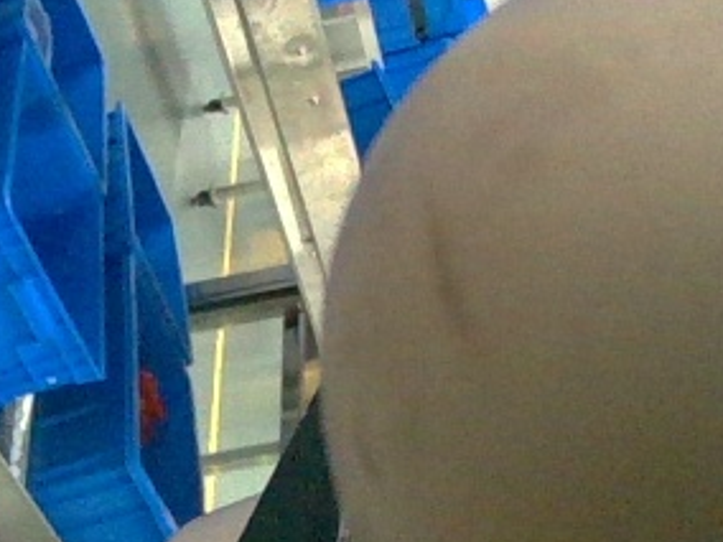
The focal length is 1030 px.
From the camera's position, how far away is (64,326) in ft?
4.195

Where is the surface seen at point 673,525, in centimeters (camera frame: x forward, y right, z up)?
(5.6, 1.7, -1.3)

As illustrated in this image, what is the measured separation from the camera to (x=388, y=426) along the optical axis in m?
0.065

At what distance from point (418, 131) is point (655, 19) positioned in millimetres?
16

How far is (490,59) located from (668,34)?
1.1 centimetres

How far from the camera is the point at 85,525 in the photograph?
4.928ft

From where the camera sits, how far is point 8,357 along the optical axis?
130.2cm

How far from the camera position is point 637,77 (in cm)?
5.8

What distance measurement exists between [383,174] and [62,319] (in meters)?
1.256

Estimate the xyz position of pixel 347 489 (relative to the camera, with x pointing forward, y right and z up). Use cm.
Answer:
(7.0, -0.1, -1.5)

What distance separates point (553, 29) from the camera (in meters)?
0.063

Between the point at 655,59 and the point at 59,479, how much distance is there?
148.5cm

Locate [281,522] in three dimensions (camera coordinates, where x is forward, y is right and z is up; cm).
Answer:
(8.2, -0.6, -2.0)

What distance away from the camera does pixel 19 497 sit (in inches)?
54.42

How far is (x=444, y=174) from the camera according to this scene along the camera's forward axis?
0.063 meters

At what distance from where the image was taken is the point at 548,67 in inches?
2.41

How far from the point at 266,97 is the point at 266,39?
0.065 metres

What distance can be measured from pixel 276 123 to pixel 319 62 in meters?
0.111
